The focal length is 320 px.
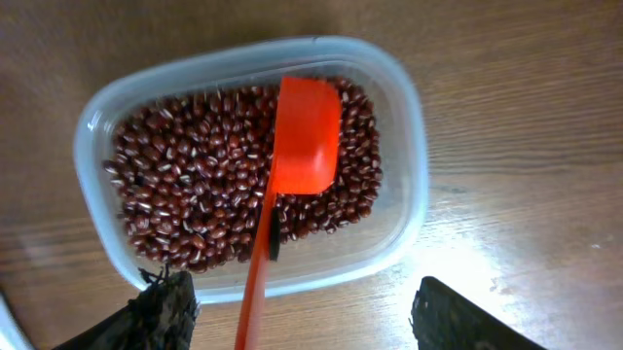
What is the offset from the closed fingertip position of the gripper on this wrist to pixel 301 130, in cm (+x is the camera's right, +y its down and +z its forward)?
(-0.3, -5.5, 4.9)

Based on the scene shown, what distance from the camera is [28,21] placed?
0.199 m

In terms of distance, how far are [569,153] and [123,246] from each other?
290mm

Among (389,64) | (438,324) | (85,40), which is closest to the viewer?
(438,324)

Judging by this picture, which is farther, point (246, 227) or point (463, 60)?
point (463, 60)

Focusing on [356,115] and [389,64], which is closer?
[389,64]

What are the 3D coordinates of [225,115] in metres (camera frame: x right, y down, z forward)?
(-0.043, -0.030, 0.162)

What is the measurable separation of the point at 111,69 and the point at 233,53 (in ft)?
0.392

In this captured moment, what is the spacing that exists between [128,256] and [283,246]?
8.2 cm

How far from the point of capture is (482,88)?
0.693 ft

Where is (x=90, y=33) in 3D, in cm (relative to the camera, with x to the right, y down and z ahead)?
(-14.0, -9.0, 20.1)

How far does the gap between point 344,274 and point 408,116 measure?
0.084 meters

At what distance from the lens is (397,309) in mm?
249

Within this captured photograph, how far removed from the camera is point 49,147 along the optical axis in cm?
21.6

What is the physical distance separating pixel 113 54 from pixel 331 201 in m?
0.170

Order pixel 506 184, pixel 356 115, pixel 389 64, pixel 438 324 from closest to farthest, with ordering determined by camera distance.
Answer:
pixel 438 324
pixel 389 64
pixel 356 115
pixel 506 184

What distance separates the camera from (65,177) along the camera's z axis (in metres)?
0.221

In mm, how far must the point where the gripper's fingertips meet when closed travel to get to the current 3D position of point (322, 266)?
71

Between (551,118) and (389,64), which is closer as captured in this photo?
(389,64)

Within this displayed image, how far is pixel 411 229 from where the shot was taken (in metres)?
0.156

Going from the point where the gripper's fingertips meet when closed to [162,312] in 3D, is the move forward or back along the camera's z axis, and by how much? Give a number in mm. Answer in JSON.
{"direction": "back", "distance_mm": 21}

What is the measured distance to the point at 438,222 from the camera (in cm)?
23.3

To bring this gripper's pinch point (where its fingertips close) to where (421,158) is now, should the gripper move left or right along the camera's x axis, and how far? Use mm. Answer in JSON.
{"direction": "right", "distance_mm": 53}

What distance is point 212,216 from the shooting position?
0.166 metres

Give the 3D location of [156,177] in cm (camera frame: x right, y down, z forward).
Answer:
(-7.4, 0.2, 15.2)

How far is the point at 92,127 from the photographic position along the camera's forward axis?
0.141 meters

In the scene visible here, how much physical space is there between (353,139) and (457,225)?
0.116 m
